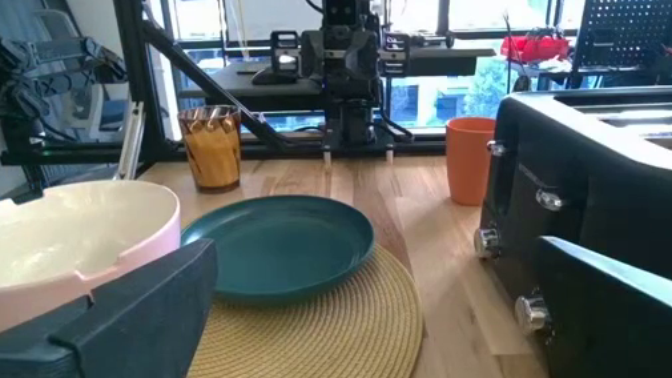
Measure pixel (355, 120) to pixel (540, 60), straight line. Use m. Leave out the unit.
2.247
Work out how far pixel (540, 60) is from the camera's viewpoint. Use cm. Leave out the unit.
254.3
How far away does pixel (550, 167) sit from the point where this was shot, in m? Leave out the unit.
0.293
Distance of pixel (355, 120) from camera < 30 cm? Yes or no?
no
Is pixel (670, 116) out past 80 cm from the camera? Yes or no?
no
